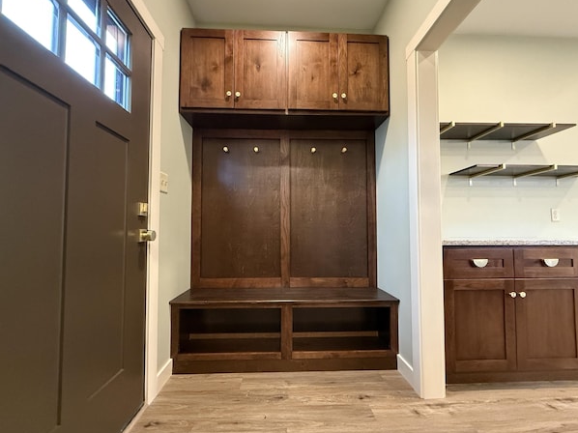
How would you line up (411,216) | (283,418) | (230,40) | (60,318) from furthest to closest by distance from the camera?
(230,40) → (411,216) → (283,418) → (60,318)

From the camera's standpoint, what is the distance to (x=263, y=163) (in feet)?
8.11

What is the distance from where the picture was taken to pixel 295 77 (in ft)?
6.93

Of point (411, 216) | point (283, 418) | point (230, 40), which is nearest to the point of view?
point (283, 418)

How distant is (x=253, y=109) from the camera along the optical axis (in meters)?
2.11

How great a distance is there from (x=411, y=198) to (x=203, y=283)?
5.49 ft

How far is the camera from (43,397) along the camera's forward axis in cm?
92

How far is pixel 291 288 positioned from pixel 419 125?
4.87ft

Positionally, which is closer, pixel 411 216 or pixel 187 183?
pixel 411 216

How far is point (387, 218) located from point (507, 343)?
105cm

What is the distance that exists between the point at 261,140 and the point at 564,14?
2.43 m

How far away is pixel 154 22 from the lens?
5.42 ft

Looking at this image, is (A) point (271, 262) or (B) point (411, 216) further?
(A) point (271, 262)

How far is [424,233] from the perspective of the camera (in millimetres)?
1657

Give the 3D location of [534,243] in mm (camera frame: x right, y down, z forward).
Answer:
(1502, 162, 1768)

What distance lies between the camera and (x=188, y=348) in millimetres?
2069

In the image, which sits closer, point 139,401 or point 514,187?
point 139,401

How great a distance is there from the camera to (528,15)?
7.08 ft

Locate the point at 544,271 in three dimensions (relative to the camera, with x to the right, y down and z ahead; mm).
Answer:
(1565, 334, 1768)

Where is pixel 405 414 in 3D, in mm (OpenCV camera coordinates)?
(601, 1018, 1492)

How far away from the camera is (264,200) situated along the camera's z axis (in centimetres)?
246

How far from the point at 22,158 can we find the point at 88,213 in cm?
31

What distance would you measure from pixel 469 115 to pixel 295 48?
147cm
